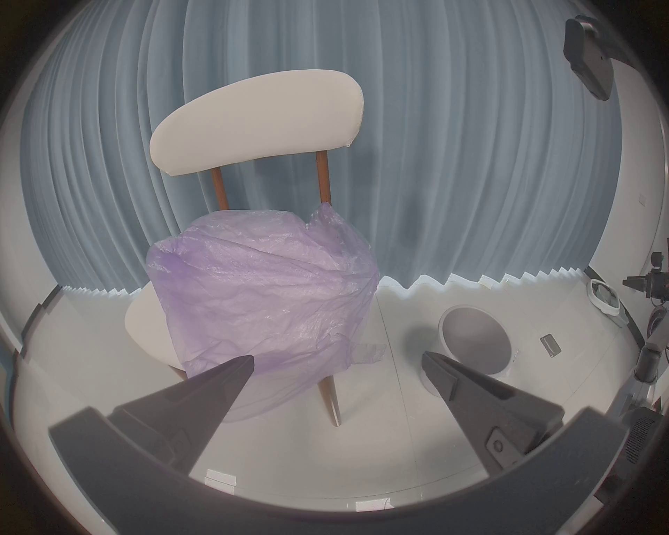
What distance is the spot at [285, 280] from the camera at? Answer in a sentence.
Looking through the camera, the spot at [285, 280] is about 23.2 centimetres away.
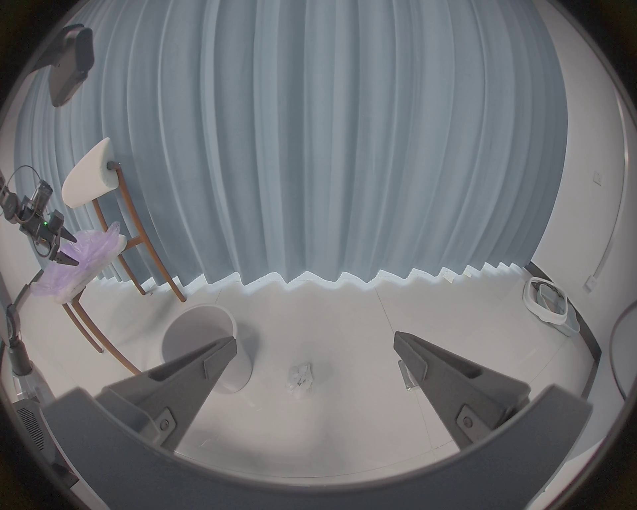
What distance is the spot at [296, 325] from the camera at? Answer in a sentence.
Looking through the camera, the spot at [296, 325] is about 61.6 centimetres away.
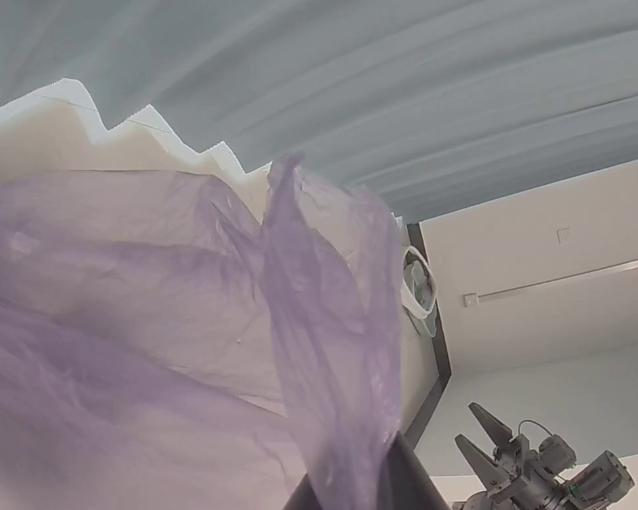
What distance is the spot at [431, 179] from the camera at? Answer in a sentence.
Looking through the camera, the spot at [431, 179] is about 121.4 centimetres away.
